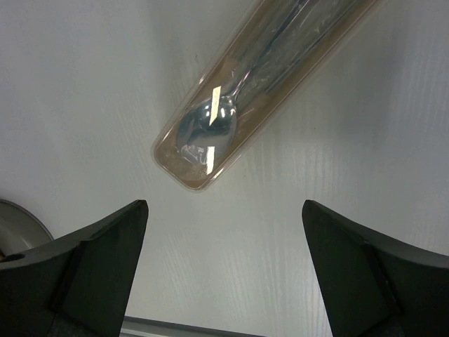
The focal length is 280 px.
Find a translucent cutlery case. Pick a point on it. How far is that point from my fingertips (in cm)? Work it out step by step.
Where the fingertips would meet: pixel (224, 207), depth ~ 14.9 cm
Translucent cutlery case: pixel (259, 91), depth ~ 17.1 cm
Forward = object depth - fingertip depth = 17.1 - 14.9 = 2.2 cm
Right of the fingertips ~ 2.2 cm
Down from the fingertips ~ -6.9 cm
Total distance = sqrt(forward**2 + right**2 + down**2) = sqrt(2.2**2 + 2.2**2 + (-6.9)**2) = 7.6 cm
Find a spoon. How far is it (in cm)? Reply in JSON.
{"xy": [210, 123], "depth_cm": 17.8}
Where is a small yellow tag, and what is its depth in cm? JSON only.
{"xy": [216, 93], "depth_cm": 17.5}
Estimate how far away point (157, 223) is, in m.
0.259
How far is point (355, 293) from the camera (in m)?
0.090
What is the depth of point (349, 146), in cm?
18.3
